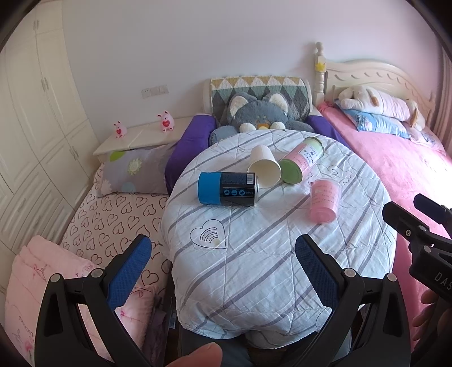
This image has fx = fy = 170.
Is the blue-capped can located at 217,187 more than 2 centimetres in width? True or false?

true

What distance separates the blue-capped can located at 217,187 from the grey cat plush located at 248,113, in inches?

31.6 inches

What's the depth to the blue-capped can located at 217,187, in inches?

12.8 inches

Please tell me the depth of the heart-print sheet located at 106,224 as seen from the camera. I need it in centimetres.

90.9 centimetres

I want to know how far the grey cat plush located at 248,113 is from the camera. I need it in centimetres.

97.7 centimetres

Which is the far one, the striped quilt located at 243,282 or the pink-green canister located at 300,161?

the pink-green canister

